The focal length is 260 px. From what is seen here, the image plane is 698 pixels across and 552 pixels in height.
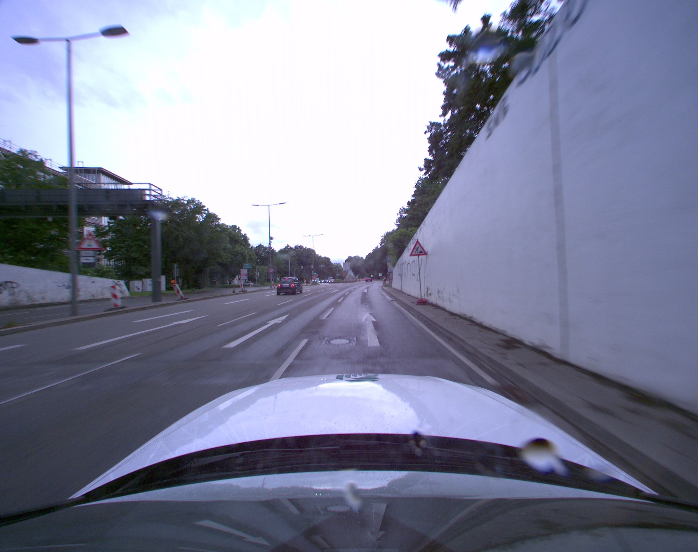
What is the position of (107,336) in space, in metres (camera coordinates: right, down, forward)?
(-6.53, 1.62, 6.94)

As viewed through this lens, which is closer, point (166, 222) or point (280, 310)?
point (280, 310)

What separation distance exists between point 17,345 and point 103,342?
1.80 meters

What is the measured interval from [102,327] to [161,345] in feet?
13.7

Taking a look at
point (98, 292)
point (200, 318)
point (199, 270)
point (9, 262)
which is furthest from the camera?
point (199, 270)

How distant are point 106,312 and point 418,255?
13509 millimetres

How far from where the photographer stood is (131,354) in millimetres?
5324

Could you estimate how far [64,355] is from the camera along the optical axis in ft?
17.3

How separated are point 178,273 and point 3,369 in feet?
131

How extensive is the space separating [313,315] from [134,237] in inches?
1505

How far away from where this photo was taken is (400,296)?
16.2 m

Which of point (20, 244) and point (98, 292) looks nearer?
point (20, 244)

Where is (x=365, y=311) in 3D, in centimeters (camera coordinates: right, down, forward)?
(49, 154, 1097)

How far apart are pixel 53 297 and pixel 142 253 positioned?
49.0ft

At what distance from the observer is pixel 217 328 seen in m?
7.90

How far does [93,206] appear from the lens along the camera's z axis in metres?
14.2

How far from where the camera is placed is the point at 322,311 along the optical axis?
11.1 meters

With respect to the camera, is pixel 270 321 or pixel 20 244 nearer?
pixel 270 321

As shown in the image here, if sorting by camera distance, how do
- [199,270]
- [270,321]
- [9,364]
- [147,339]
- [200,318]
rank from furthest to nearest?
1. [199,270]
2. [200,318]
3. [270,321]
4. [147,339]
5. [9,364]

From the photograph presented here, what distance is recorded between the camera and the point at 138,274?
109ft

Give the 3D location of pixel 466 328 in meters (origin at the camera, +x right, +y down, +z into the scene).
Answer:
(2.79, 1.30, 6.44)

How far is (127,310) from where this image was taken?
11.7 meters

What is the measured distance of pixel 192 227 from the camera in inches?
1614
